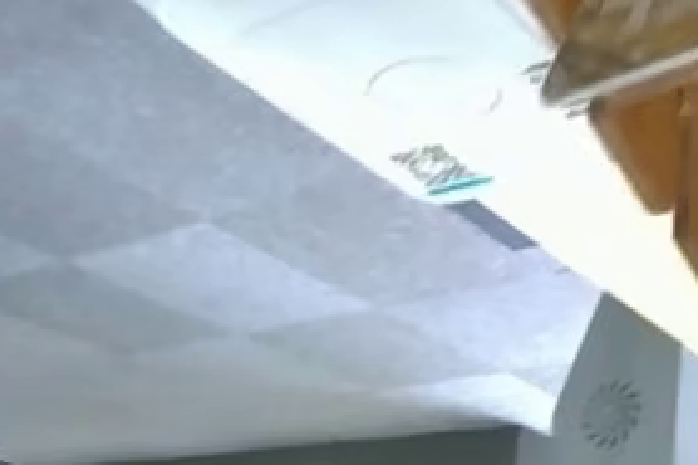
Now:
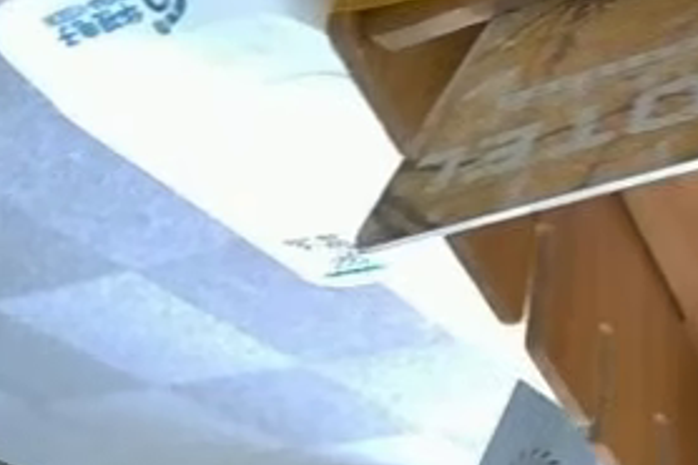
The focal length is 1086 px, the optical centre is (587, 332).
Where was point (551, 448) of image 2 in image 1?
[631, 380]
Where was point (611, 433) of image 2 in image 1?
out of view
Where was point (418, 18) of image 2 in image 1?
out of view
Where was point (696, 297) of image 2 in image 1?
out of view
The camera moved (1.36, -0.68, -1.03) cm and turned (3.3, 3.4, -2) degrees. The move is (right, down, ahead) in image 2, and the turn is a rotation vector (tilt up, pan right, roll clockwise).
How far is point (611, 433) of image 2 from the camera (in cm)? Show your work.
In image 1: out of view, so can't triangulate
Depth by eye ≈ 19.4 cm
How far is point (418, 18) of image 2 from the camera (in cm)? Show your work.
In image 1: out of view, so can't triangulate
Depth by eye ≈ 14.0 cm
